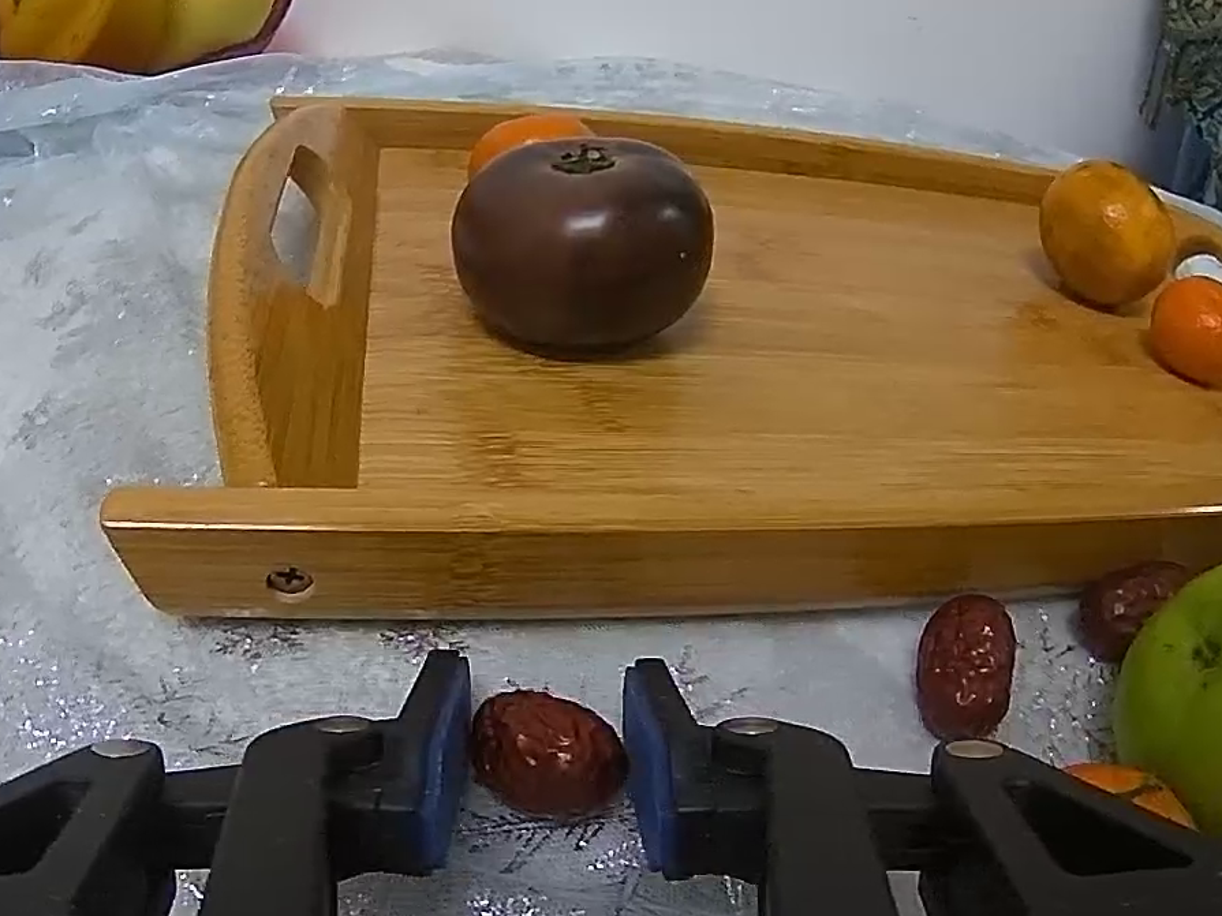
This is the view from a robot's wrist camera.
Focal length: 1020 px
Operator: If a laser pointer held at the dark brown round fruit at column 576, row 242 put its dot on the small orange at column 1199, row 322, in which direction across the image was it shining, left or right? Return JSON.
Robot: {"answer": "right"}
Operator: To push the wooden tray at column 881, row 408 off the farther of the photo's left and right edges, which side of it do I poke, left or right? Return JSON.
Robot: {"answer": "right"}
Operator: If you're looking at the wrinkled red date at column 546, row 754 in the image and want to look at the small orange at column 1199, row 322 next, which way do you shift your gaze, right or left? Return JSON.
Robot: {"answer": "right"}
Operator: Reading the image line by line, starting at the top like a page of text, which of the wrinkled red date or the small orange at column 1199, row 322 comes later? Return JSON.
Robot: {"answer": "the wrinkled red date"}
